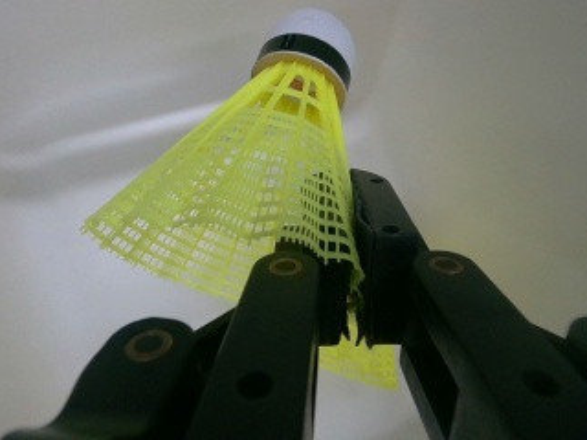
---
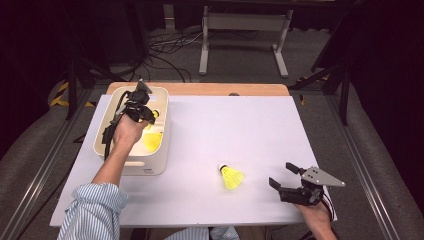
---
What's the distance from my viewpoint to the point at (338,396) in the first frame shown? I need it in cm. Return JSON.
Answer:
{"answer_cm": 18.4}
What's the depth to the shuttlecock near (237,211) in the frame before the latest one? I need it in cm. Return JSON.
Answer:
{"answer_cm": 9.2}
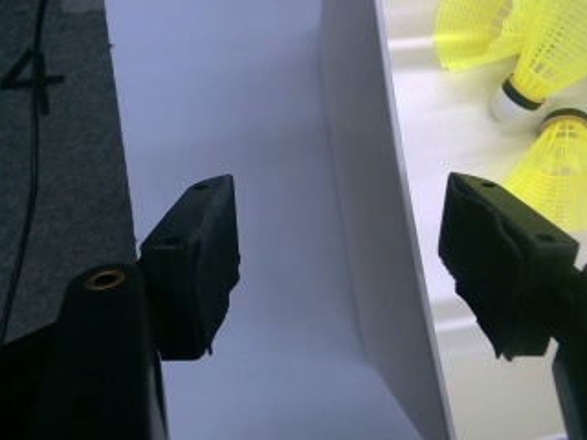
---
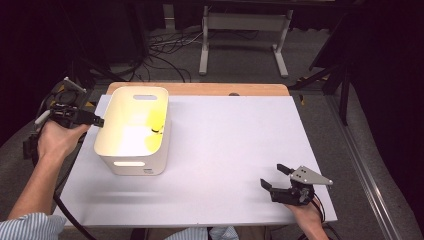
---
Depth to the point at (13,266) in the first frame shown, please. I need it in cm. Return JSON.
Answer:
{"answer_cm": 17.2}
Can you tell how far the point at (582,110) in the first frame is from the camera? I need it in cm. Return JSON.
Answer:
{"answer_cm": 20.5}
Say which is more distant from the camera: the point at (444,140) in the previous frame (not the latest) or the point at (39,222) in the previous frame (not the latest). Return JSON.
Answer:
{"answer": "point at (39,222) in the previous frame (not the latest)"}
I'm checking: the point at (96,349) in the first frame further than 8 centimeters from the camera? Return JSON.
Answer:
{"answer": true}
